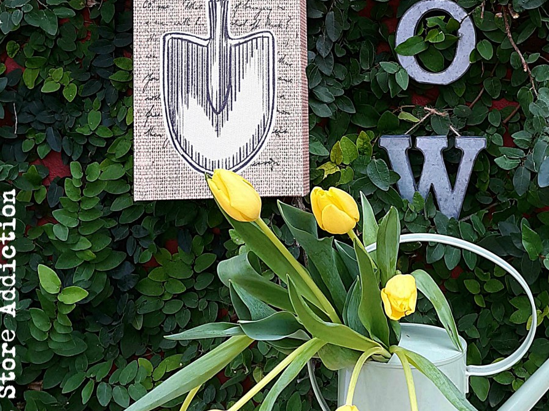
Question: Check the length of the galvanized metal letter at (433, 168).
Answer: ~9.6 centimetres

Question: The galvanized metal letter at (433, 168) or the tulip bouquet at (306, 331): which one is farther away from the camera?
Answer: the galvanized metal letter

